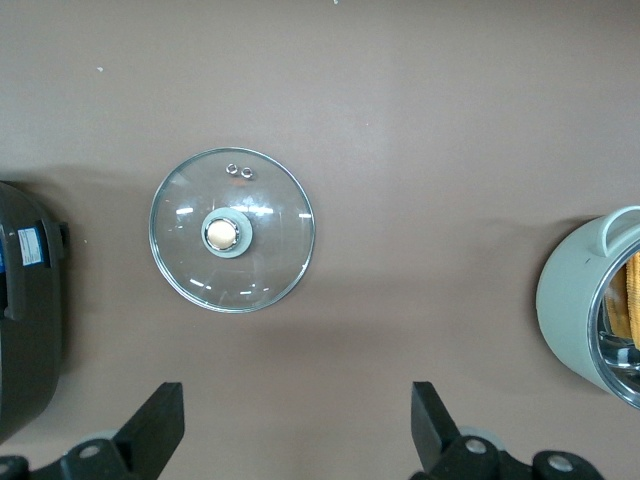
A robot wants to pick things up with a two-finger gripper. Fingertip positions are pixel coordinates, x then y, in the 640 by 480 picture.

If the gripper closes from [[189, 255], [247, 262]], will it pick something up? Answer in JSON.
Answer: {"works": false, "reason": "slips"}

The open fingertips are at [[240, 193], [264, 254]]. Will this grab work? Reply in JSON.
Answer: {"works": false, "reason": "slips"}

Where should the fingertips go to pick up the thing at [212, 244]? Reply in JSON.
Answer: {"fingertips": [[218, 201], [239, 262]]}

